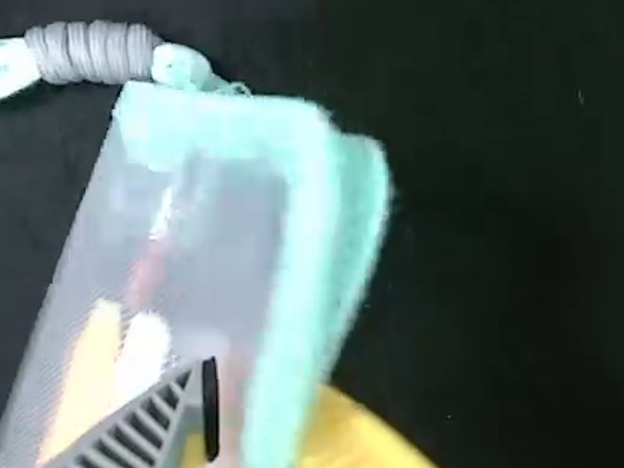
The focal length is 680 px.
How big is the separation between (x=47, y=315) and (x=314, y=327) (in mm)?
112

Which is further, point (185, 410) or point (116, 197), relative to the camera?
point (116, 197)

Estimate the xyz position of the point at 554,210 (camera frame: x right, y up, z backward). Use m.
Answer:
(0.067, 0.006, -0.198)

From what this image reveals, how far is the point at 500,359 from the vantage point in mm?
199

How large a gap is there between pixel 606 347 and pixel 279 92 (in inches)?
4.61

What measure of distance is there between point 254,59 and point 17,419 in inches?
4.93

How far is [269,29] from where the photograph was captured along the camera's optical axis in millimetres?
193

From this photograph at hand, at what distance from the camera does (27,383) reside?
19.2 cm

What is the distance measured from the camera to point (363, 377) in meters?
0.198

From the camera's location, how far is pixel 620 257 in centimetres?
20.0

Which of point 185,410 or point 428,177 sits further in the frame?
point 428,177

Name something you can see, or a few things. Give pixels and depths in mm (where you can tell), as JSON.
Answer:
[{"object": "pouch", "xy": [195, 255]}, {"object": "table", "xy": [569, 149], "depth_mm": 198}]

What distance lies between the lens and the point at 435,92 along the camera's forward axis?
0.643ft

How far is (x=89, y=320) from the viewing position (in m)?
0.179

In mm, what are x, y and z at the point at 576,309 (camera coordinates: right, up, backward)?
(74, -22, -200)

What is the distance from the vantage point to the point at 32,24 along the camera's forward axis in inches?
7.52

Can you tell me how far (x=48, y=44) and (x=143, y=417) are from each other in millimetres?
125

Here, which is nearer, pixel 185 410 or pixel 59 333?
pixel 185 410
